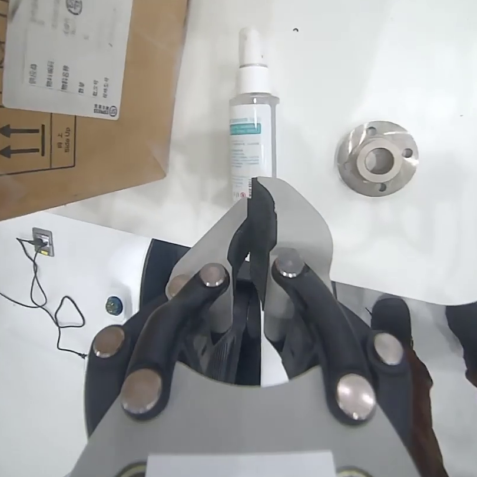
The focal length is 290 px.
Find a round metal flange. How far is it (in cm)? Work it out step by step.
Pixel: (376, 158)
Endpoints: (336, 158), (417, 158)
Apparent span = 417 - 336 = 81 px
Actual span ≈ 5.7 cm
Depth = focal length × actual span / apparent span = 290 × 5.7 / 81 = 20.4 cm
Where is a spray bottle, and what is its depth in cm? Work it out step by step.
Pixel: (251, 110)
Endpoints: (229, 114), (274, 114)
Apparent span = 274 - 229 = 45 px
Actual span ≈ 3.2 cm
Depth = focal length × actual span / apparent span = 290 × 3.2 / 45 = 20.6 cm
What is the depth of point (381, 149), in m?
0.20
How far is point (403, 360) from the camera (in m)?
0.07
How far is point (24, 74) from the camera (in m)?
0.13
